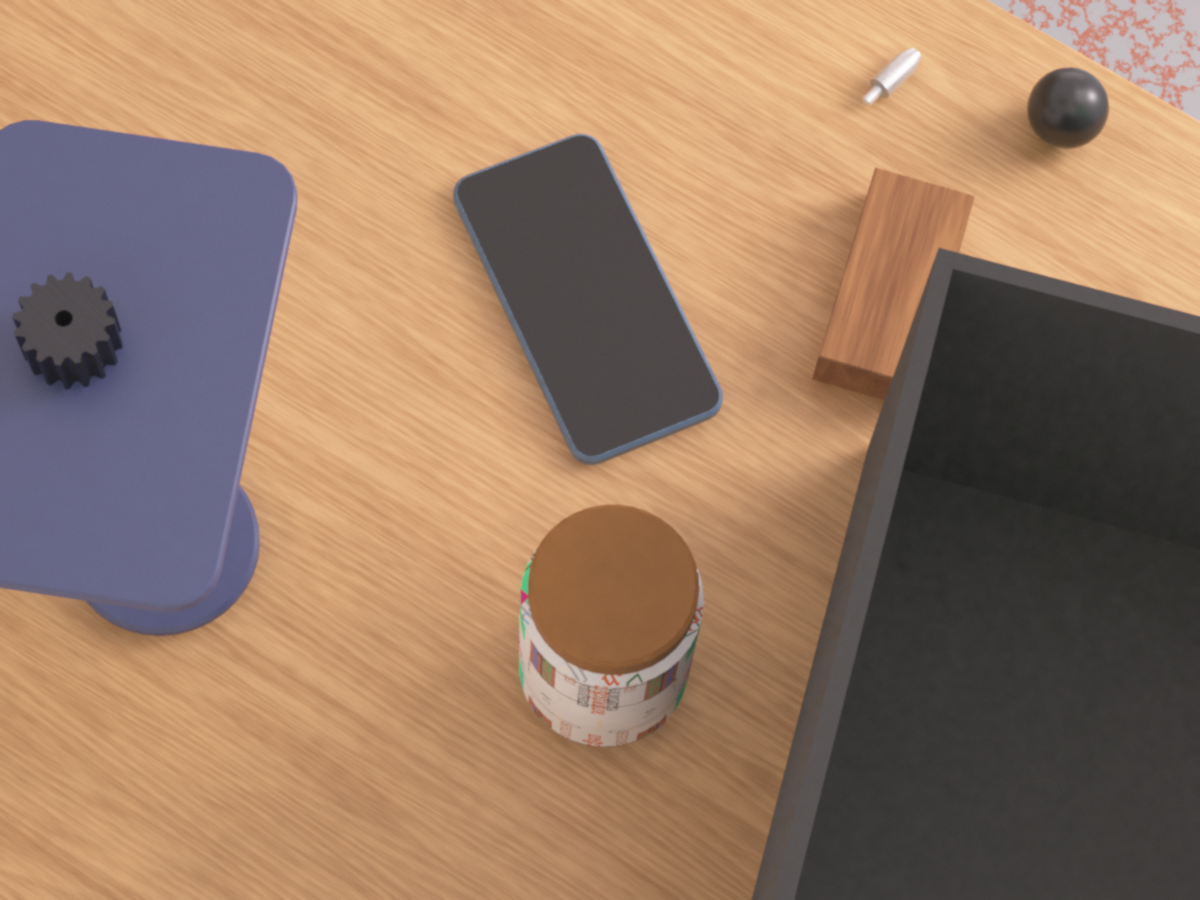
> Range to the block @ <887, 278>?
About 4.2 ft
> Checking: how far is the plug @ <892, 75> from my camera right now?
About 4.4 ft
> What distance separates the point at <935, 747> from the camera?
About 4.0 ft
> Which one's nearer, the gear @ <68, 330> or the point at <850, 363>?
The gear @ <68, 330>
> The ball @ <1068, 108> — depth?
About 4.3 ft
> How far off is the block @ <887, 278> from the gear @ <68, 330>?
About 1.4 ft
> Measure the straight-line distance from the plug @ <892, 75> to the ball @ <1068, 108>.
About 0.3 ft
